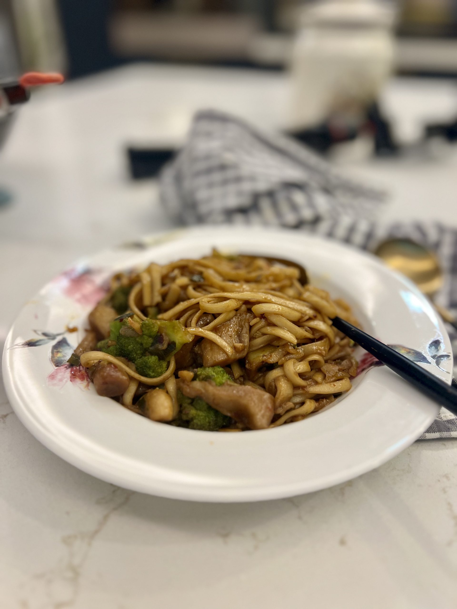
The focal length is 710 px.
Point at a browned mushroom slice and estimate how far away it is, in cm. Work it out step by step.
Position in the image: (233, 401)
Opposite edges: (176, 380), (272, 415)
Apparent size = √((272 - 176)² + (415 - 380)²) = 102 px
Real size ≈ 5.5 cm
Distance from the camera = focal length · real size / apparent size = 710 · 5.5 / 102 = 38.3 cm
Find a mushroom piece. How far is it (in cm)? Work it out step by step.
Position in the image: (231, 336)
Opposite edges: (206, 365), (248, 315)
Apparent size = √((248 - 206)² + (365 - 315)²) = 65 px
Real size ≈ 3.9 cm
Distance from the camera = focal length · real size / apparent size = 710 · 3.9 / 65 = 42.6 cm
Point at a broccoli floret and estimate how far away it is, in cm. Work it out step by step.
Position in the image: (203, 416)
Opposite edges: (181, 409), (229, 424)
Apparent size = √((229 - 181)² + (424 - 409)²) = 50 px
Real size ≈ 2.8 cm
Distance from the camera = focal length · real size / apparent size = 710 · 2.8 / 50 = 39.8 cm
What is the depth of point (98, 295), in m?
0.478
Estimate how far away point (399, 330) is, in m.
0.426
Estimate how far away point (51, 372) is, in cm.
38.9
